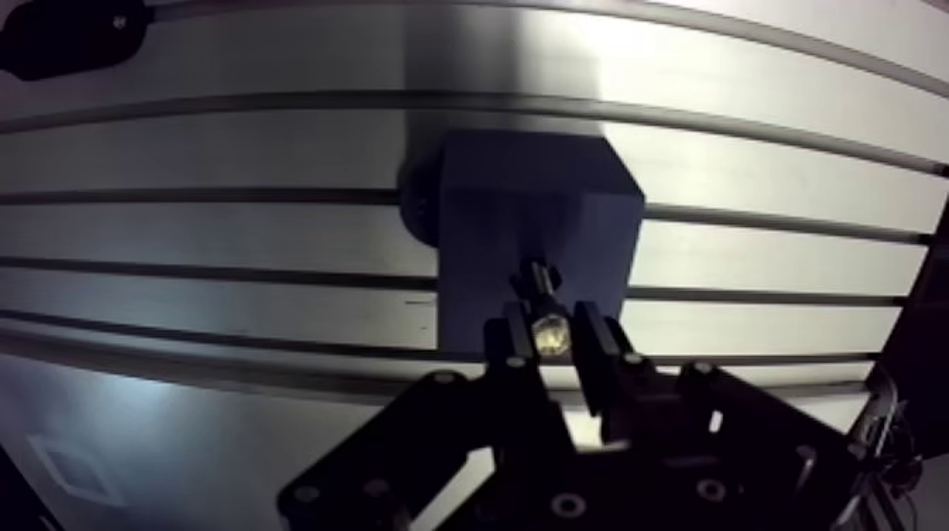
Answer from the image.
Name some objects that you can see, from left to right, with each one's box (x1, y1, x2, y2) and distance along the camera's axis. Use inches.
1. black plastic part: [0, 0, 153, 80], 8.1 in
2. dark blue box: [438, 131, 645, 362], 7.4 in

